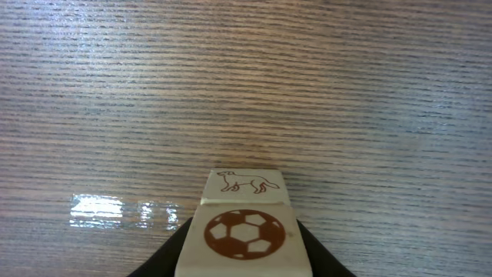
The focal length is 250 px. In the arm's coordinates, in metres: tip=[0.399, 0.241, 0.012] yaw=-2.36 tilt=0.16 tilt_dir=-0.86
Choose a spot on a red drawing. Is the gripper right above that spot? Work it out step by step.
Red drawing: pixel (234, 180)
Going straight down, the gripper lands at: (243, 199)
Offset right in the image ≈ -0.004 m
Offset up in the image ≈ 0.015 m
Image right, in the arm's axes = (cos(yaw), sin(yaw)) = (cos(-2.36), sin(-2.36)) = (-0.710, -0.704)
Image up, in the arm's axes = (-sin(yaw), cos(yaw)) = (0.704, -0.710)
Move = offset right × image right + offset up × image up = -0.004 × (-0.710, -0.704) + 0.015 × (0.704, -0.710) = (0.013, -0.008) m
New position = tip + move = (0.399, 0.241) + (0.013, -0.008) = (0.412, 0.233) m
Distance to move = √(0.013² + (-0.008)²) = 0.015 m
Lined up (within 0.02 m)? 0.015 < 0.02, so yes
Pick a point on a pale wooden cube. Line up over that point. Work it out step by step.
Pale wooden cube: pixel (243, 242)
Going straight down, the gripper lands at: (243, 199)
Offset right in the image ≈ 0.000 m
Offset up in the image ≈ 0.013 m (as if seen from straight overhead; perspective puts the point's pixel below the landing spot)
Image right, in the arm's axes = (cos(yaw), sin(yaw)) = (cos(-2.36), sin(-2.36)) = (-0.710, -0.704)
Image up, in the arm's axes = (-sin(yaw), cos(yaw)) = (0.704, -0.710)
Move = offset right × image right + offset up × image up = 0.000 × (-0.710, -0.704) + 0.013 × (0.704, -0.710) = (0.009, -0.009) m
New position = tip + move = (0.399, 0.241) + (0.009, -0.009) = (0.408, 0.232) m
Distance to move = √(0.009² + (-0.009)²) = 0.013 m
Lined up to begin with (within 0.02 m)? 0.013 < 0.02, so yes
